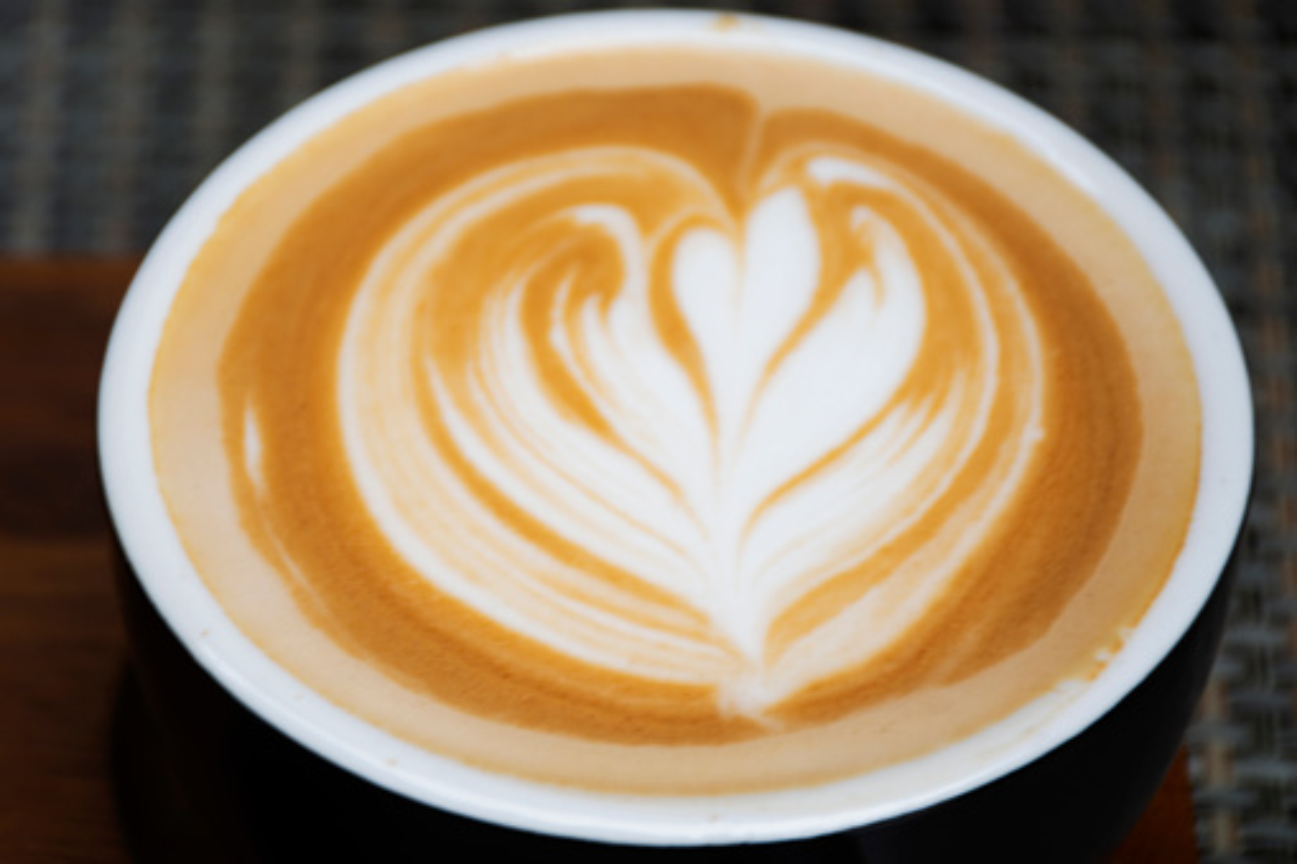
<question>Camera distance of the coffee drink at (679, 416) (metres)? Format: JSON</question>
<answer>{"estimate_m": 0.258}</answer>
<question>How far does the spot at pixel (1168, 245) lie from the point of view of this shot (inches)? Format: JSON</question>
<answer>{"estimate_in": 10.6}</answer>
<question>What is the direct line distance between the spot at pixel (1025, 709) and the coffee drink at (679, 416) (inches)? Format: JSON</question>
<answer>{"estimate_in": 1.7}</answer>
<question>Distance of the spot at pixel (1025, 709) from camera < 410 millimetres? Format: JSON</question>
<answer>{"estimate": true}</answer>
